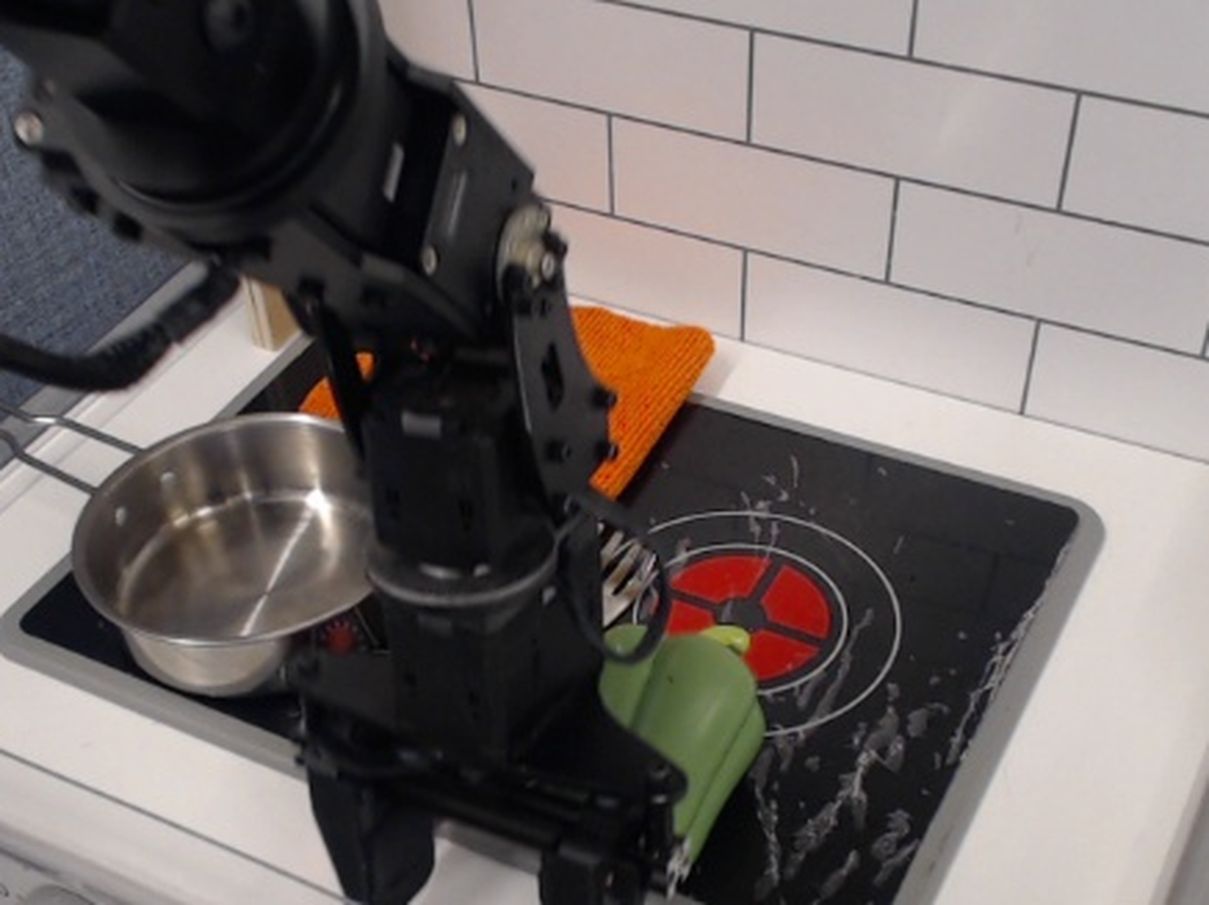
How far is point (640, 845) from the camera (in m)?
0.361
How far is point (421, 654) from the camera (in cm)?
35.1
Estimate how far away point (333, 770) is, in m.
0.382
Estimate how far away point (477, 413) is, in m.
0.317
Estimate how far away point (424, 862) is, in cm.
42.1
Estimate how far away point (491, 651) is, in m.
0.342
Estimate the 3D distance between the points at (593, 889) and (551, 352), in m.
0.114
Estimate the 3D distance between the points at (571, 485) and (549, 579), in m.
0.025
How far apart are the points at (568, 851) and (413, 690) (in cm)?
4.7
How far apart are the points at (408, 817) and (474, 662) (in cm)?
7.7
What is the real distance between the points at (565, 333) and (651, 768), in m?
0.093
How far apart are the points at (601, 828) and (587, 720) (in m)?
0.025
